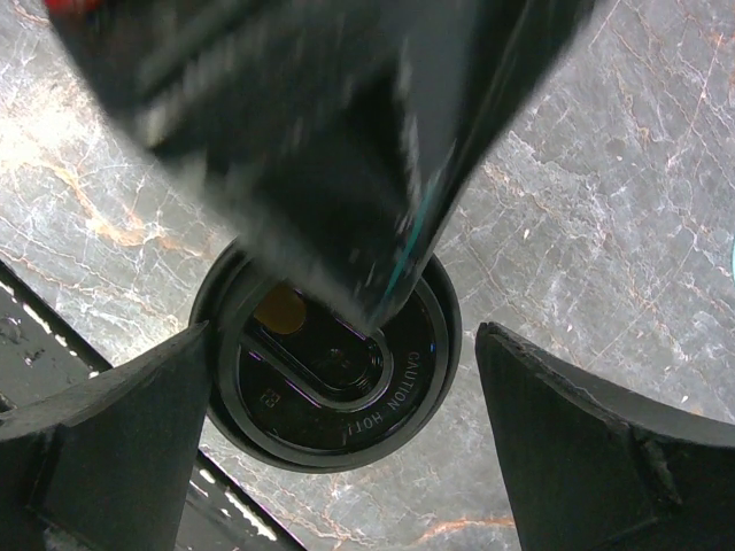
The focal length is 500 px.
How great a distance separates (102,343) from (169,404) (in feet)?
0.538

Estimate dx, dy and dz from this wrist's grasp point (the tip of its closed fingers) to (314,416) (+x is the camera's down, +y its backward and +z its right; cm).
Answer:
(2.5, -0.1, -0.9)

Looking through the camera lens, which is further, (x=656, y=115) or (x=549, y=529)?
(x=656, y=115)

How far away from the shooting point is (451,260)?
290 millimetres

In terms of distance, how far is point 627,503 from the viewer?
7.0 centimetres

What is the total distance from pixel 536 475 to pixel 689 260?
303 millimetres

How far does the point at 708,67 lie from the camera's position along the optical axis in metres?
0.310

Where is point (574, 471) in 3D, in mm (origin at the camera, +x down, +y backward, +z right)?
(34, -86, 36)

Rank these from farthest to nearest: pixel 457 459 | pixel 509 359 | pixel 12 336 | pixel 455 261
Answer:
pixel 457 459
pixel 455 261
pixel 12 336
pixel 509 359

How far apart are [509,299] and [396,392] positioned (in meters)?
0.173

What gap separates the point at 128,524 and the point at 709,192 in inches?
14.80

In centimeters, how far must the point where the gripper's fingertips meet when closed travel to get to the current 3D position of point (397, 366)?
1.9

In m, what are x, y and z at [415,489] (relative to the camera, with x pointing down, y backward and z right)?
(0.138, -0.319, 0.030)

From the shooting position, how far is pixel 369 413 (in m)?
0.153

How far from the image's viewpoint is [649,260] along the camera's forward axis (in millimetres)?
331

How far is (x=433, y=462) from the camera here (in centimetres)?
31.8

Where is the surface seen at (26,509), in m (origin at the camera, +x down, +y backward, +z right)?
(0.030, -0.061, -0.044)

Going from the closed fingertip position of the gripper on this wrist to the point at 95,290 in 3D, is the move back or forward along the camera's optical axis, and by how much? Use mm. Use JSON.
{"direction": "forward", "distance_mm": 90}

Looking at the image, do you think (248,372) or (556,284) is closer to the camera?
(248,372)

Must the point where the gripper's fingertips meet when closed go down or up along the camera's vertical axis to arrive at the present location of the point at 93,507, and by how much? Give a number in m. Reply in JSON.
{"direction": "down", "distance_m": 0.020}

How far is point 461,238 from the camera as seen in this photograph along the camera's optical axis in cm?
28.9

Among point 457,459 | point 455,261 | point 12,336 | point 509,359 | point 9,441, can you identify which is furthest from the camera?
point 457,459

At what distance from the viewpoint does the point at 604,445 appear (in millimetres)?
76

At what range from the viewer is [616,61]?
0.292 meters

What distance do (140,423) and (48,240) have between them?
17.7cm

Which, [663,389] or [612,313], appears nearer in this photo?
[612,313]

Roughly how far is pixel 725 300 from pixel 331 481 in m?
0.301
